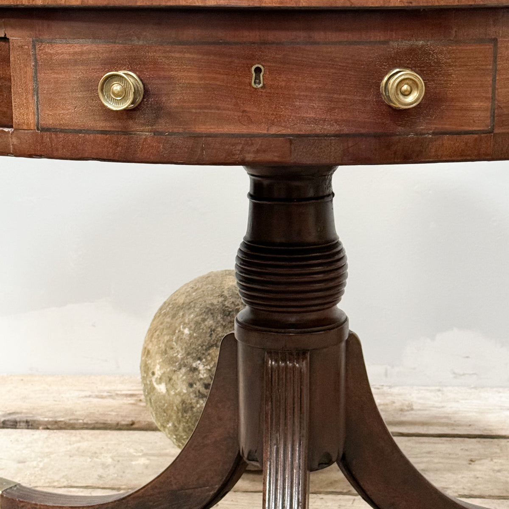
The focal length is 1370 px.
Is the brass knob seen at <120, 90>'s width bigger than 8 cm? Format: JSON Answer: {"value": false}
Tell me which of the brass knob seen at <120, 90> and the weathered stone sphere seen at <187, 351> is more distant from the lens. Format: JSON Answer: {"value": "weathered stone sphere"}
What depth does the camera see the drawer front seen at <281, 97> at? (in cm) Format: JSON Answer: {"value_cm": 116.0}
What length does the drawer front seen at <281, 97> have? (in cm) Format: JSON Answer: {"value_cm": 38.7}
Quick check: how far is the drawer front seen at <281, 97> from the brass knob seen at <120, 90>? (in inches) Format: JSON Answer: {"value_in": 5.4}
